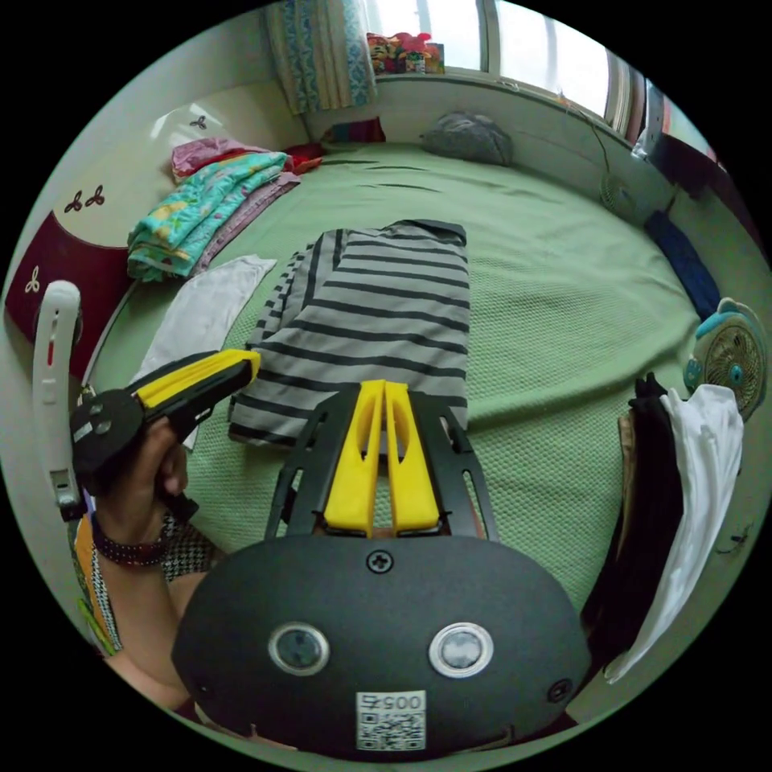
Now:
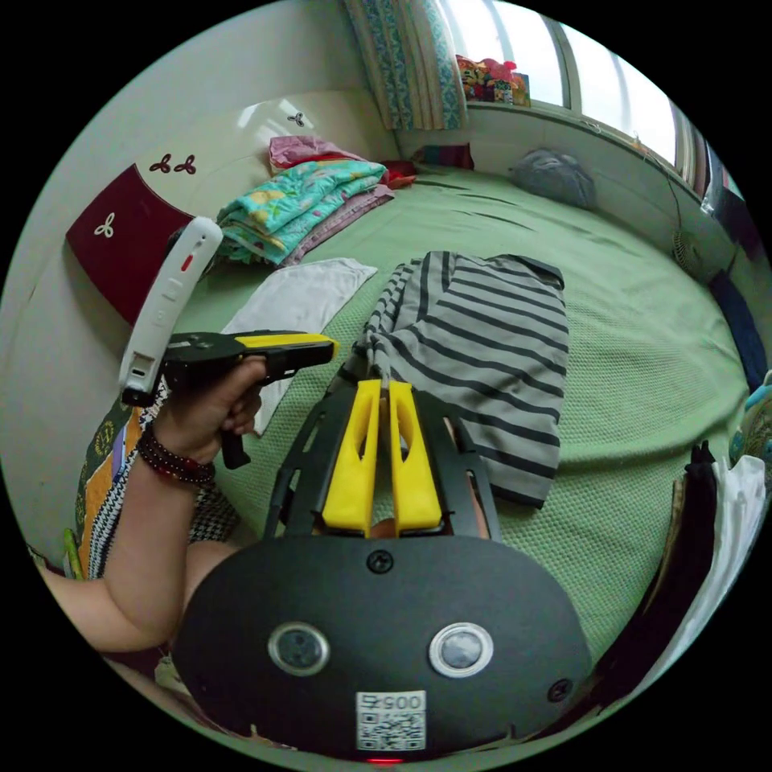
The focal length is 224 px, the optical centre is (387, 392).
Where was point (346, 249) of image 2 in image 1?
[250, 245]
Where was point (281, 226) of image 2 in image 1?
[183, 238]
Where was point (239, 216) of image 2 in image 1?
[145, 237]
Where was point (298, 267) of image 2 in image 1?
[205, 274]
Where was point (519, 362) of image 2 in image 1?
[413, 326]
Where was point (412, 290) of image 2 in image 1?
[301, 277]
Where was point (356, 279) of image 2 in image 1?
[256, 275]
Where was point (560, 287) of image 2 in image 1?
[461, 243]
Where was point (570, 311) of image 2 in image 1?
[474, 265]
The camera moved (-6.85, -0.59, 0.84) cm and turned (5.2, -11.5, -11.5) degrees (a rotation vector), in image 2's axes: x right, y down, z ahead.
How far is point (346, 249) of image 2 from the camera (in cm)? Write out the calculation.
Match in image 1: (250, 245)
Lens distortion: too large to triangulate
Depth: about 50.8 cm
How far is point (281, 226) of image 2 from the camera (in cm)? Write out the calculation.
Match in image 1: (183, 238)
Lens distortion: too large to triangulate
Depth: about 44.1 cm
